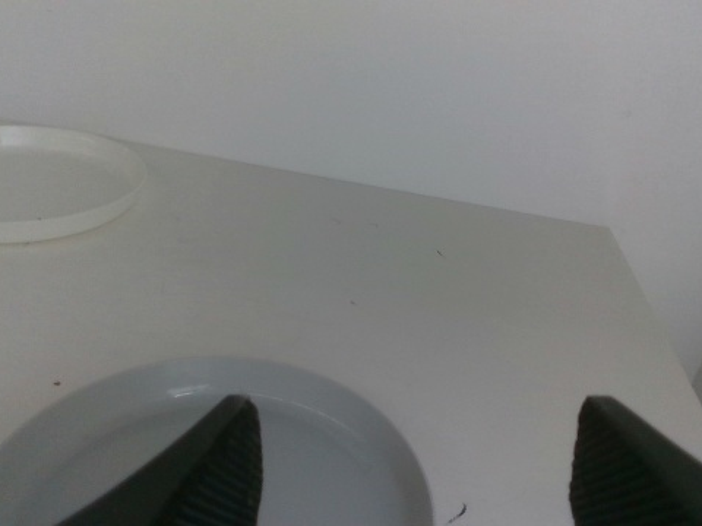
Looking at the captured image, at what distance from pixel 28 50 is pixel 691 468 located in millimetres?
686

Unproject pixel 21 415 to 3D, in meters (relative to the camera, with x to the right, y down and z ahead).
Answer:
(-0.157, 0.073, 0.322)

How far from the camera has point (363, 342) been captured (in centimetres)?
41.3

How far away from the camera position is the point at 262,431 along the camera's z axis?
330 mm

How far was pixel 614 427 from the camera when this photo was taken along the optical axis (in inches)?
3.95

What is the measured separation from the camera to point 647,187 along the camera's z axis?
2.048ft

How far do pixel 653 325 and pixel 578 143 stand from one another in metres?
0.205

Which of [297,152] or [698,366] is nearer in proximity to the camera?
[297,152]

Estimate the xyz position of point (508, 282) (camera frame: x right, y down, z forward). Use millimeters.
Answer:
(123, 15, 511)

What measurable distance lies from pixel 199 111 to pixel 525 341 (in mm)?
387

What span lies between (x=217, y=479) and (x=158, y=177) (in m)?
0.542

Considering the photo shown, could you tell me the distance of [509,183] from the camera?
2.095ft

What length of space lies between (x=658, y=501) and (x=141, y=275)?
0.404 m

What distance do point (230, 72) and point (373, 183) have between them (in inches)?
6.68

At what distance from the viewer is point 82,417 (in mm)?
314

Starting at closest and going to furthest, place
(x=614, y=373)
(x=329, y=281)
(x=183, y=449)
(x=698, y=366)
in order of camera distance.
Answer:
(x=183, y=449), (x=614, y=373), (x=329, y=281), (x=698, y=366)

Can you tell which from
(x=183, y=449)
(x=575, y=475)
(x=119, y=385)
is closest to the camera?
(x=183, y=449)

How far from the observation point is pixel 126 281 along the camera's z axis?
1.439ft

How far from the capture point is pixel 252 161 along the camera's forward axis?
2.169 feet

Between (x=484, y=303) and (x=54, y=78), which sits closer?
(x=484, y=303)

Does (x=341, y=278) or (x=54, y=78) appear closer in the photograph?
(x=341, y=278)

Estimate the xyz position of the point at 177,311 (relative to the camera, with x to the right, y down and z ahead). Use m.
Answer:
(-0.107, 0.030, 0.416)

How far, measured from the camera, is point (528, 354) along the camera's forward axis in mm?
426
